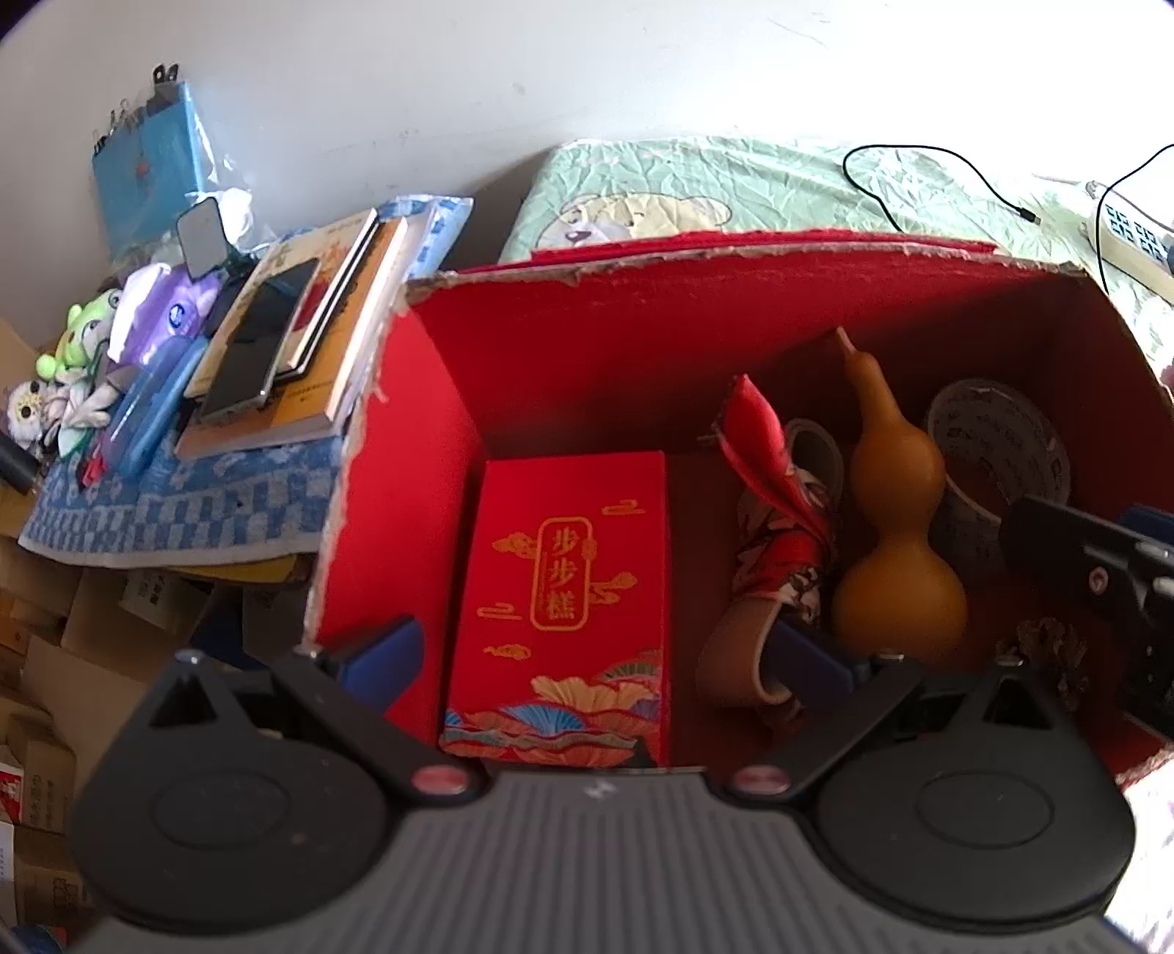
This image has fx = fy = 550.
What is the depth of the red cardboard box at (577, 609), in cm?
21.2
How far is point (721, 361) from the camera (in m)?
0.223
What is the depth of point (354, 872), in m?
0.041
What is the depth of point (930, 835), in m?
0.044
